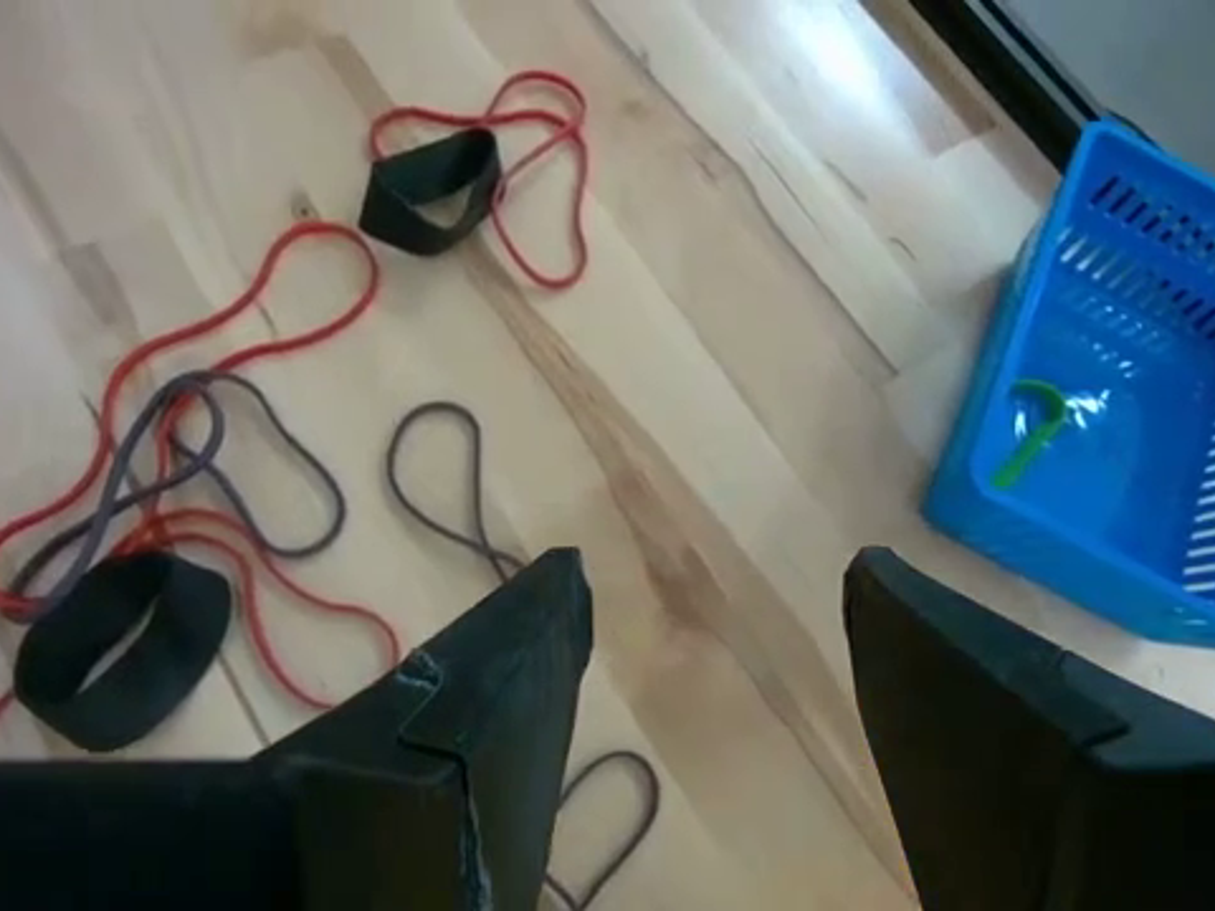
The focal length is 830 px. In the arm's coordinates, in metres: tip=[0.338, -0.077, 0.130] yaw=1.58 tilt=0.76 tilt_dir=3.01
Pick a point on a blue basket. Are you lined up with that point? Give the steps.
Blue basket: at (1163, 403)
Where the gripper would land if it went straight down: (623, 694)
Error right in the image ≈ 0.202 m
Error up in the image ≈ 0.108 m
Image right, in the arm's axes = (cos(yaw), sin(yaw)) = (cos(1.58), sin(1.58)) = (-0.009, 1.000)
Image up, in the arm's axes = (-sin(yaw), cos(yaw)) = (-1.000, -0.009)
Move = error right · image right + error up · image up = 0.202 · (-0.009, 1.000) + 0.108 · (-1.000, -0.009) = (-0.110, 0.201) m
Target = tip + move = (0.338, -0.077) + (-0.110, 0.201) = (0.228, 0.124) m
Length of the move = √((-0.110)² + 0.201²) = 0.229 m
Lined up (within 0.02 m)? 0.229 ≥ 0.02, so no
